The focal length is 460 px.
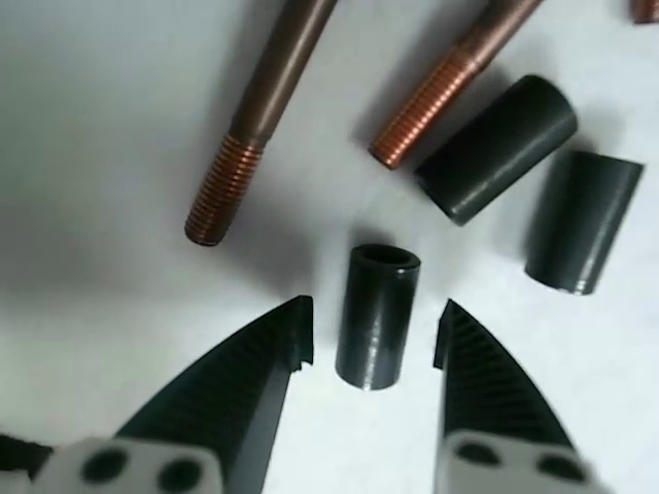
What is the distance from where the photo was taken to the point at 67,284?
0.12m

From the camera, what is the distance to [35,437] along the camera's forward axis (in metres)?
0.13

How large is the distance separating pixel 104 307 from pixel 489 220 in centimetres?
10.3

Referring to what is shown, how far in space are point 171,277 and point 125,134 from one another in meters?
0.04

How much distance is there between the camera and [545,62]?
0.11 meters

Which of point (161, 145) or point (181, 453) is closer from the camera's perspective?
point (181, 453)

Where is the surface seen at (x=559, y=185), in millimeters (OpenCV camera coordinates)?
(59, -16, 125)

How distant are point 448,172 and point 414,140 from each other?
1.1cm

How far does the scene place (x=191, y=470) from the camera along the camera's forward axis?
0.241 ft

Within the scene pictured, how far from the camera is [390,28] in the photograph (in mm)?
106

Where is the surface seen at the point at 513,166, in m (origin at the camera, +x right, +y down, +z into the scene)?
(0.039, -0.018, 0.105)

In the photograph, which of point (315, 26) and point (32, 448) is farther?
point (32, 448)

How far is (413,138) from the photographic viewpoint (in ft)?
0.36

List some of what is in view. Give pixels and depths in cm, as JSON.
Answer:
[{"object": "black sleeve", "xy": [378, 328], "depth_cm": 11.5}, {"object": "copper bolt", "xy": [453, 82], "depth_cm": 10.4}]

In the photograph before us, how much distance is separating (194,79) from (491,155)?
69mm

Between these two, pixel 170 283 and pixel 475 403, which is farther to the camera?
pixel 170 283

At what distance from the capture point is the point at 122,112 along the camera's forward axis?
10.4cm

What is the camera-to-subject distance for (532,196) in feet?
0.41
